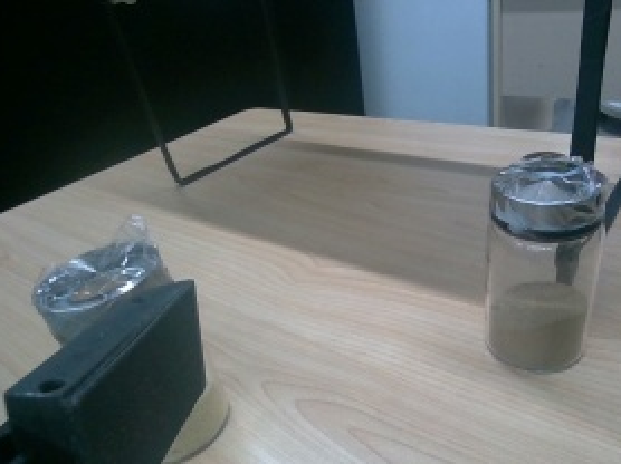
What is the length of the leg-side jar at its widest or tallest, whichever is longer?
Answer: Approximately 5.2 in.
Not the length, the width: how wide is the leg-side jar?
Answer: Approximately 2.4 in.
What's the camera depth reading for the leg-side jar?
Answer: Approximately 10.2 in.
